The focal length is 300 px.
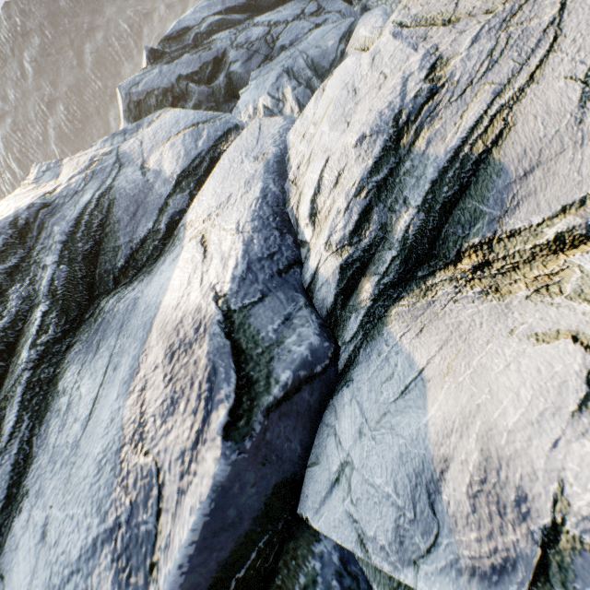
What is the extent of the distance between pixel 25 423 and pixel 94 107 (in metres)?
83.7

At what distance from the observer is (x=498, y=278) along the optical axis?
2539mm

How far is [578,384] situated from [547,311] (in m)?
0.55

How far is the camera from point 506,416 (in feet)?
6.54

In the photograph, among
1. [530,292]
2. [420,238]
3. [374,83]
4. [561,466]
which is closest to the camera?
[561,466]

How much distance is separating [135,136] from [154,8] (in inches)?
3141

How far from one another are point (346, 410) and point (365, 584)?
5.77ft

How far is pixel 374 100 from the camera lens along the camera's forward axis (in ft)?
11.6

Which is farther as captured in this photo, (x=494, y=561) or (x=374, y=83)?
(x=374, y=83)

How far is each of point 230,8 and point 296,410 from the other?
21.1m

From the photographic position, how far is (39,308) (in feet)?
20.7

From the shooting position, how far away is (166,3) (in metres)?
59.9

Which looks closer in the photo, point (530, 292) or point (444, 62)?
point (530, 292)

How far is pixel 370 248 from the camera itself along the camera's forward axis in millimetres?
3291

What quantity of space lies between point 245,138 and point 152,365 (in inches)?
211

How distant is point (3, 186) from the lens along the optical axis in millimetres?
69125

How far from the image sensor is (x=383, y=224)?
3.25 meters

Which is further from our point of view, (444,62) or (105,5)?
(105,5)

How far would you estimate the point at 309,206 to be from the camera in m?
3.99

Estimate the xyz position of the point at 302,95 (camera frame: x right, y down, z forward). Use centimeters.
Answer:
(24, -622, 920)

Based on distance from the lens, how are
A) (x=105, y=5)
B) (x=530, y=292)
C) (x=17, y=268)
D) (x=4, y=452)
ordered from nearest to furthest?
(x=530, y=292)
(x=4, y=452)
(x=17, y=268)
(x=105, y=5)

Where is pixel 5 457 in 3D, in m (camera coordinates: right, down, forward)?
(-4.73, 2.66, 4.82)

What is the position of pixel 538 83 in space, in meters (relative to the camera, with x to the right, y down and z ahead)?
(2.10, -1.82, 2.54)
